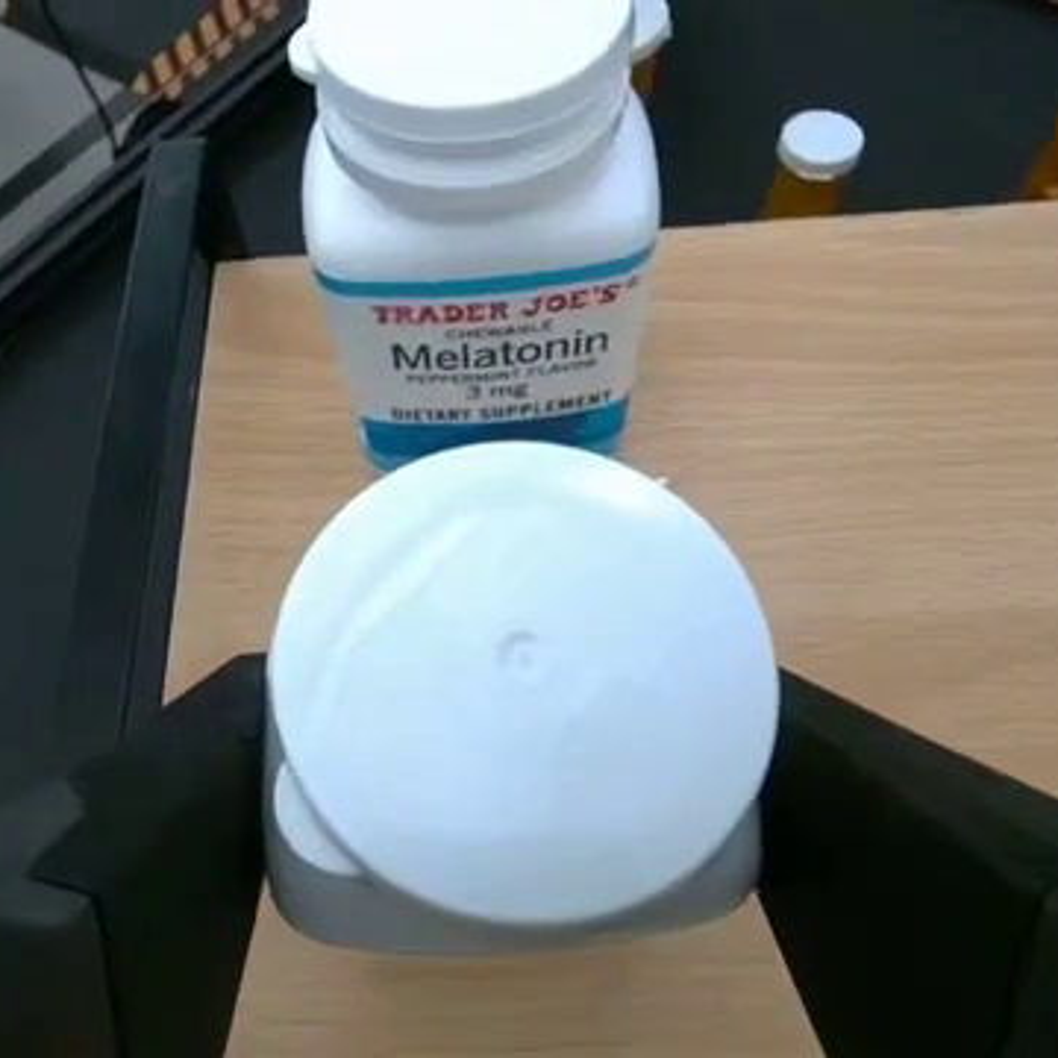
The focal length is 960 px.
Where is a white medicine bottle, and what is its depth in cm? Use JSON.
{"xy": [477, 151], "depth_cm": 10.9}
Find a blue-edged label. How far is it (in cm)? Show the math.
Location: (492, 357)
Opposite edges: (349, 372), (636, 348)
Size in pixels = √((636 − 349)² + (372 − 348)²) = 288 px
Physical size ≈ 4.4 cm
Depth = focal length × physical size ÷ size in pixels = 960 × 4.4 ÷ 288 = 14.7 cm
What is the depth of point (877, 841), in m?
0.073
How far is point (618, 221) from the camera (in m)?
0.124
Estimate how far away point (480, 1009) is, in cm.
13.6
